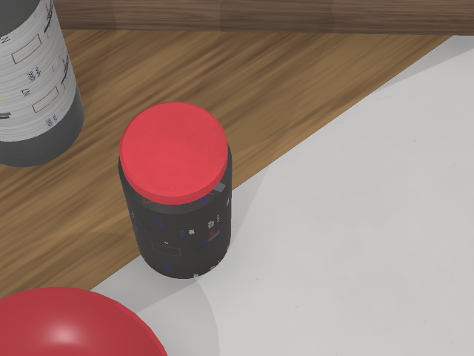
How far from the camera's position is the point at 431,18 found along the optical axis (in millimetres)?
649

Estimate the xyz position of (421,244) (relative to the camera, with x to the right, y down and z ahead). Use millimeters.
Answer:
(135, 49, 585)

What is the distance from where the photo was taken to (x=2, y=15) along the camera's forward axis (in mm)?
458

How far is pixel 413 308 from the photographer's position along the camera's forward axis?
56.3cm

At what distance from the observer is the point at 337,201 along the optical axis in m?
0.599

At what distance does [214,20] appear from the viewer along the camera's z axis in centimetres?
65.4

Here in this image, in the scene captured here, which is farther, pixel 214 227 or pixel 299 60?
pixel 299 60

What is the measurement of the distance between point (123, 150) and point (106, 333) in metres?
0.143

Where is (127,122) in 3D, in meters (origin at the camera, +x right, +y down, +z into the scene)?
(-0.086, -0.044, 0.627)

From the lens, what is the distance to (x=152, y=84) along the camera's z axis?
25.30 inches

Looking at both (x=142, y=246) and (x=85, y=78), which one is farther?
(x=85, y=78)

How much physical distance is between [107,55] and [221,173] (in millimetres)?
240

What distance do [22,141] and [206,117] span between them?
172mm

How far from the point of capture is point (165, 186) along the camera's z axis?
44.8cm

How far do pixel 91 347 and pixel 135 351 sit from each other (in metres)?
0.034

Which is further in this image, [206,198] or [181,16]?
[181,16]

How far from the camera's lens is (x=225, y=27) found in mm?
662
